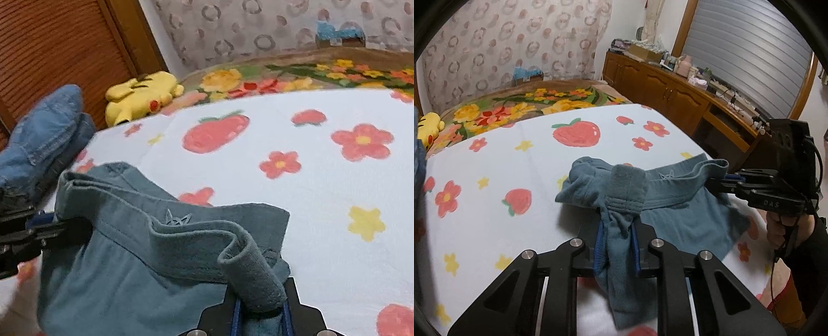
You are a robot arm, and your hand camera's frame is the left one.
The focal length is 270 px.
1. Assess if the folded denim garment at (x=40, y=142) is at a larger distance from the camera than the pants at (x=122, y=295).
Yep.
2. Assess if the yellow plush toy at (x=142, y=92) is at a larger distance from the camera than point (x=368, y=248).
Yep.
3. Assess if point (x=161, y=164) is at a larger distance from the camera than point (x=64, y=136).
Nope.
4. Assess if point (x=62, y=68) is at a larger distance from the camera than point (x=95, y=215).
Yep.
5. Depth estimate for point (x=259, y=65), please.
1213 mm.
6. how far away is point (x=131, y=84) from the camera in this shot
1166 mm.
7. what's the real distance the pants at (x=122, y=295) to the yellow plush toy at (x=142, y=92)
1063 mm.
8. Estimate, in the real 3D scene, the distance from point (x=64, y=136) to the folded denim garment at (x=40, y=142).
50 mm.
